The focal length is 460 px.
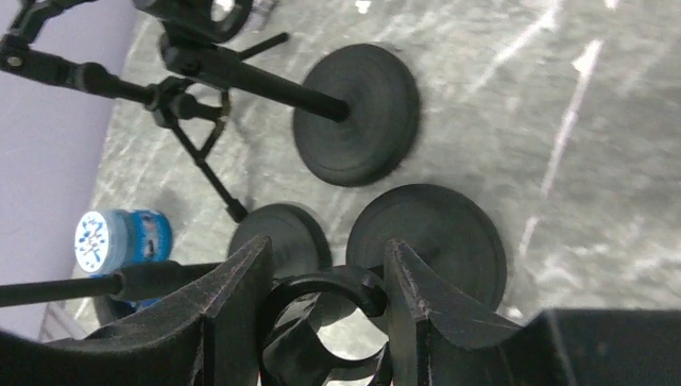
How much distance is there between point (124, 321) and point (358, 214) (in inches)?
11.19

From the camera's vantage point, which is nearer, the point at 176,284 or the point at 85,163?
the point at 176,284

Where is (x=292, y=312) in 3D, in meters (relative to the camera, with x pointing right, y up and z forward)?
(-0.015, -0.037, 0.145)

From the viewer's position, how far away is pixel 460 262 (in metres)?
0.297

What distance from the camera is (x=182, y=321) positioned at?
0.268ft

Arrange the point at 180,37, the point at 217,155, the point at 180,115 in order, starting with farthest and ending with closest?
1. the point at 217,155
2. the point at 180,115
3. the point at 180,37

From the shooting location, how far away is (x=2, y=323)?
581 millimetres

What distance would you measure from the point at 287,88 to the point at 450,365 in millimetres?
255

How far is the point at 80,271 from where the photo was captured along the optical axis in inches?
23.14

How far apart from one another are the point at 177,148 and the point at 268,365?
0.407m

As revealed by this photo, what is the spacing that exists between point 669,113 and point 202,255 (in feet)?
1.309

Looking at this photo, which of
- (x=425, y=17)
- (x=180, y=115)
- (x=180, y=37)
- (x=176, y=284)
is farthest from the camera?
(x=180, y=115)

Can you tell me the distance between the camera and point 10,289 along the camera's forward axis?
9.14 inches

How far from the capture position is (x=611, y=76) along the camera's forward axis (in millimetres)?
271

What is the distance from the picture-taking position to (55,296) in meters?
0.249

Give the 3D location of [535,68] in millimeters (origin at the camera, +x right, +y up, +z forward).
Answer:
(127, 81, 296)

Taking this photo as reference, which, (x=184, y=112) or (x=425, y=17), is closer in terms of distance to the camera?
(x=425, y=17)

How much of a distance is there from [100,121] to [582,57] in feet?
1.784

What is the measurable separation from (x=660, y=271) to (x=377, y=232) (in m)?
0.173

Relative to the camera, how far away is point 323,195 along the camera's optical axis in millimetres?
383

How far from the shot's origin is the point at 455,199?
12.15 inches

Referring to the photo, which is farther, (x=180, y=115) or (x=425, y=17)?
(x=180, y=115)

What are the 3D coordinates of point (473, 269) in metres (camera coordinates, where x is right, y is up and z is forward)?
(0.085, -0.049, 0.293)
